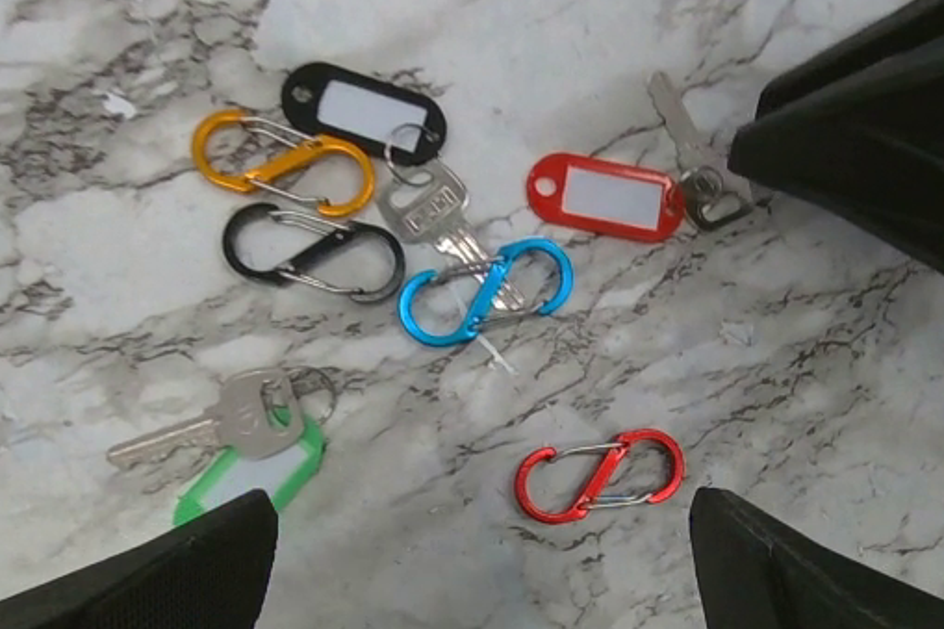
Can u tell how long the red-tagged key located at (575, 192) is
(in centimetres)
Around 4.9 centimetres.
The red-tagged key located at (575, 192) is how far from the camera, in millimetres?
Around 220 millimetres.
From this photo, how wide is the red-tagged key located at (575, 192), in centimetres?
Around 2.2 centimetres.
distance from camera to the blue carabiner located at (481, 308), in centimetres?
Around 20.9 centimetres.
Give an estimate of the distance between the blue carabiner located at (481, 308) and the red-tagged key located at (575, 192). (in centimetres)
Around 4.8 centimetres.
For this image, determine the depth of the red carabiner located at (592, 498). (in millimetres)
Around 212 millimetres.
